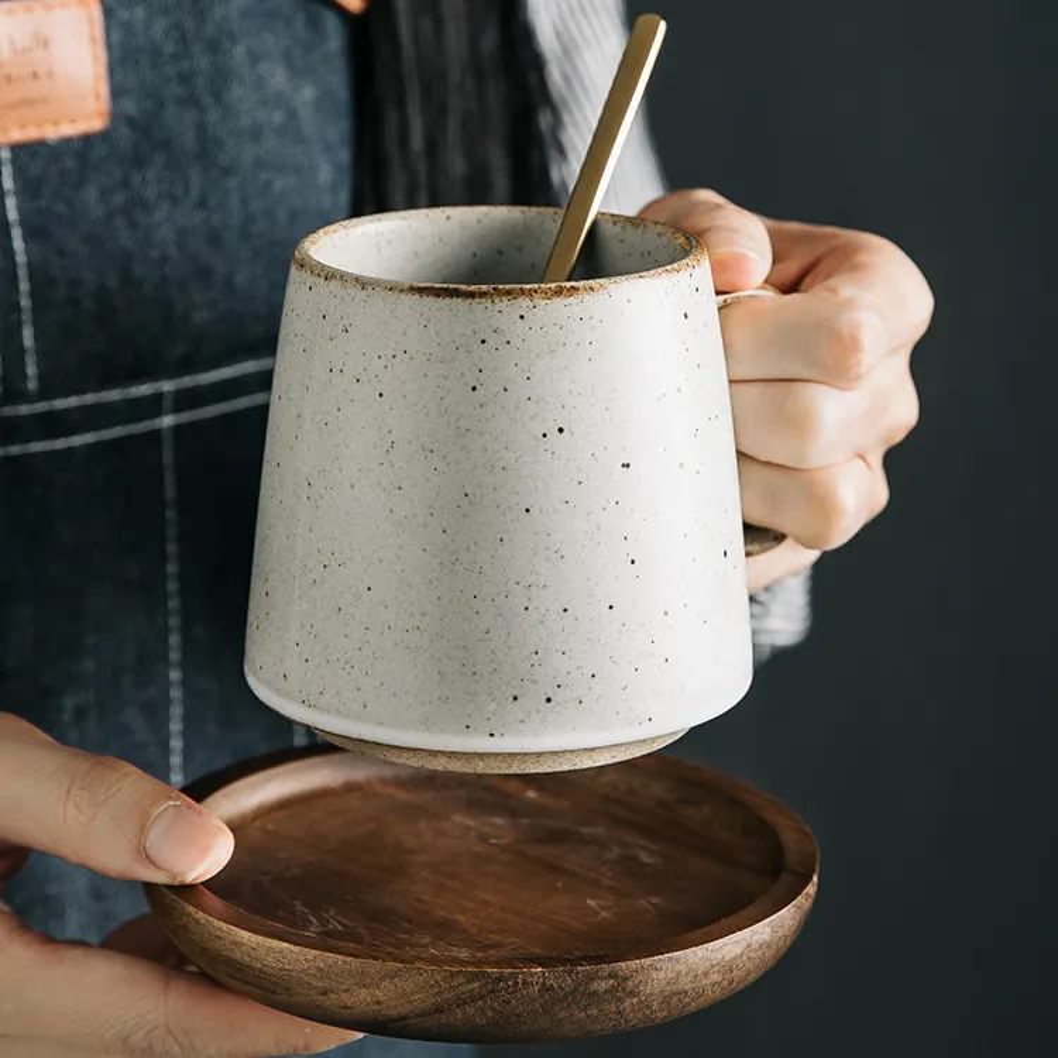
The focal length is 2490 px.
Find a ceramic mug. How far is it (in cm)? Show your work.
Position in the image: (500, 494)
Edges: (487, 206), (512, 769)
Span in pixels = √((512 - 487)² + (769 - 206)²) = 564 px
Actual span ≈ 10.7 cm
Distance = focal length × actual span / span in pixels = 2490 × 10.7 / 564 = 47.2 cm
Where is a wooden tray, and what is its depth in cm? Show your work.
Position in the image: (493, 896)
Edges: (148, 896), (814, 890)
Span in pixels = √((814 - 148)² + (896 - 890)²) = 666 px
Actual span ≈ 14.0 cm
Distance = focal length × actual span / span in pixels = 2490 × 14.0 / 666 = 52.3 cm
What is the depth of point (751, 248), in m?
0.543
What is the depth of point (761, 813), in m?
0.550
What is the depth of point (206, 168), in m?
0.625
